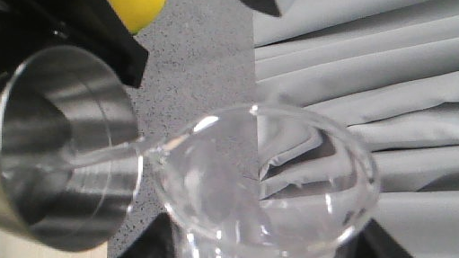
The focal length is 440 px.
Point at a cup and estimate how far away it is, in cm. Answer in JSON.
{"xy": [64, 104], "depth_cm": 13.3}
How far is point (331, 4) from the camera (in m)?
0.64
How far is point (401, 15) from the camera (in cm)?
63.0
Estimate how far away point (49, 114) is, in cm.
13.0
